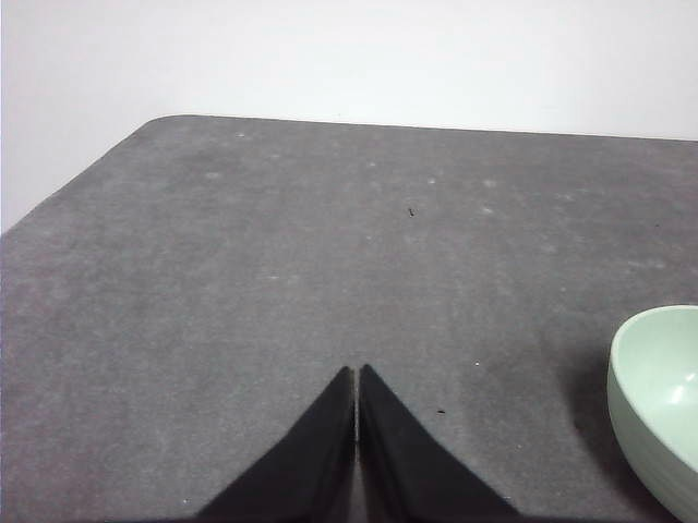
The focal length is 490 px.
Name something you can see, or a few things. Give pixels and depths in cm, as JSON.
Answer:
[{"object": "green bowl", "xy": [658, 399], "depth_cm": 27.7}]

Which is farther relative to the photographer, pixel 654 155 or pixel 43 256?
pixel 654 155

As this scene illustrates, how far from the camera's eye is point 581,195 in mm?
533

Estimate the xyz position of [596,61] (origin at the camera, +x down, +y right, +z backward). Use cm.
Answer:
(-26.7, 31.7, -66.2)

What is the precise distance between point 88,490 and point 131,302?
0.471 feet

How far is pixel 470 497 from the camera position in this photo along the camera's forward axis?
0.230ft

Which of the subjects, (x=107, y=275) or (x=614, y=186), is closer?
(x=107, y=275)

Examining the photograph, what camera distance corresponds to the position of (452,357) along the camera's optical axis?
0.31 metres

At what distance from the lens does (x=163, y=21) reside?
635 millimetres

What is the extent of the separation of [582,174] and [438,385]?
1.331 feet

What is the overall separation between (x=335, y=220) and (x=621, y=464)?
293 mm

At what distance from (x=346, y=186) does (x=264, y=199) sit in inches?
3.52

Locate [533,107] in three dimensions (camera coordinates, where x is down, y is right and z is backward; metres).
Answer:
(-0.217, 0.247, -0.695)

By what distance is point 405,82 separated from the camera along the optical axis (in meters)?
0.68

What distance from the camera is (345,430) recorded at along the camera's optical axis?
3.80 inches

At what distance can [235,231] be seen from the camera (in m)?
0.43

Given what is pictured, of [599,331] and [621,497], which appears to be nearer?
[621,497]

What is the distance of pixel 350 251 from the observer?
41.2 cm
